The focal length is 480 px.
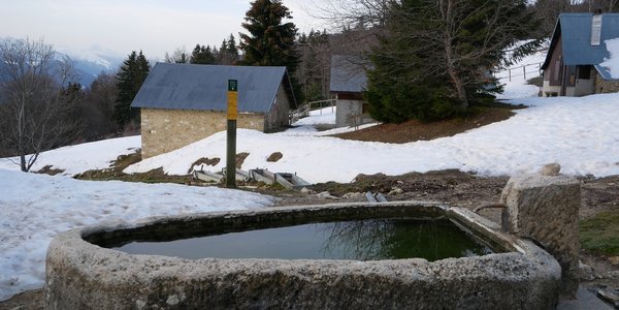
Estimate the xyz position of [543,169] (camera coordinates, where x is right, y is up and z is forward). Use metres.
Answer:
(2.09, -0.13, 4.33)

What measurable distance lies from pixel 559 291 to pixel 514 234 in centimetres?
58

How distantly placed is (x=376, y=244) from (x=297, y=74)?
200 feet

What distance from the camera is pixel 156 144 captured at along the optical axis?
91.8 feet

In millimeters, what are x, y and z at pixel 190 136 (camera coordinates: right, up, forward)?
(-6862, 1040, 27906)

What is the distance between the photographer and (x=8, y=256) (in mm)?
4902

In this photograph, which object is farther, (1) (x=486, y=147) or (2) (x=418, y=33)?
(2) (x=418, y=33)

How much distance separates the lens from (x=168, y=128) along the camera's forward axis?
27906mm

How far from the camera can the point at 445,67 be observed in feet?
61.6

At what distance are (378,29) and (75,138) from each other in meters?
39.1

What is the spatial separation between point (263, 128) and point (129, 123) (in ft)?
110

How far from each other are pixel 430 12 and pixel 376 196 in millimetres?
12320

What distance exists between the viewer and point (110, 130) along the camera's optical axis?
61000 mm

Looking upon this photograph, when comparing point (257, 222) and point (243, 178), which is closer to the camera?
point (257, 222)

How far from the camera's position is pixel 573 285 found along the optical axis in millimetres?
3875

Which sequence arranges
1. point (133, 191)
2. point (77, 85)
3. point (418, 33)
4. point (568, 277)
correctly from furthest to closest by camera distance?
1. point (77, 85)
2. point (418, 33)
3. point (133, 191)
4. point (568, 277)

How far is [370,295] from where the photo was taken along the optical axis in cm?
295

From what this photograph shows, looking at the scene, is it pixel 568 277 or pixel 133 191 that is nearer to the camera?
pixel 568 277

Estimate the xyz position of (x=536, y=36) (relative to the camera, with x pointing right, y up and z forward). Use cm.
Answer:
(917, 476, 1953)

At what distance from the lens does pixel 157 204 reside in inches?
288

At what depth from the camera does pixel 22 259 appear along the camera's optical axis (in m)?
4.92

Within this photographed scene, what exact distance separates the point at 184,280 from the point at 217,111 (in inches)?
988

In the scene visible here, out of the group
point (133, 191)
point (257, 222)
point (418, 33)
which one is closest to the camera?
point (257, 222)
